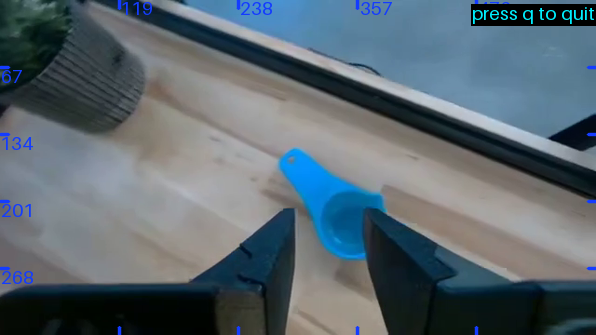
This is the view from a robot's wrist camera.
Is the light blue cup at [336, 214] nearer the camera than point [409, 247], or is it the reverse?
point [409, 247]

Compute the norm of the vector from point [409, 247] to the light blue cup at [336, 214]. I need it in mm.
230 mm

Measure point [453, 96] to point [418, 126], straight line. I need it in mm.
1012 mm

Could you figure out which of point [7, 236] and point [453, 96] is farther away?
point [453, 96]

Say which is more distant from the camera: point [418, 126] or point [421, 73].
point [421, 73]

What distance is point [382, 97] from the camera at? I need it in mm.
338 mm

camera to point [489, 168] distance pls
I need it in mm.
312 mm

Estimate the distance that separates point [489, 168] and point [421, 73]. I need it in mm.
1051 mm

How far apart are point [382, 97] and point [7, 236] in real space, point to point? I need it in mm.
495 mm

